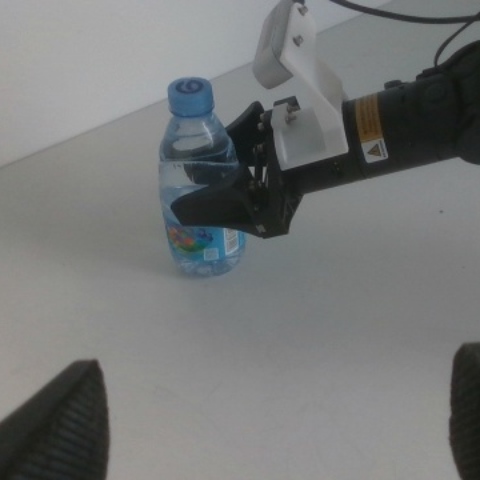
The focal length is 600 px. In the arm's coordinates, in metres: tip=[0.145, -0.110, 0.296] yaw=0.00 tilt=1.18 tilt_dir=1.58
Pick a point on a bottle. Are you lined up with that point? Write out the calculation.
Bottle: pixel (187, 150)
Where the gripper would land if it went straight down: below the picture
Gap right in the picture ≈ -0.062 m
Gap up in the picture ≈ 0.289 m
Picture right, in the arm's axes = (cos(yaw), sin(yaw)) = (cos(0.00), sin(0.00)) = (1.000, 0.000)
Picture up, in the arm's axes = (-sin(yaw), cos(yaw)) = (0.000, 1.000)
Move = gap right × picture right + gap up × picture up = -0.062 × (1.000, 0.000) + 0.289 × (0.000, 1.000) = (-0.062, 0.289) m
Goal = tip + move = (0.145, -0.110) + (-0.062, 0.289) = (0.083, 0.179) m
Distance to move = √((-0.062)² + 0.289²) = 0.296 m
Lined up (within 0.02 m)? 0.296 ≥ 0.02, so no
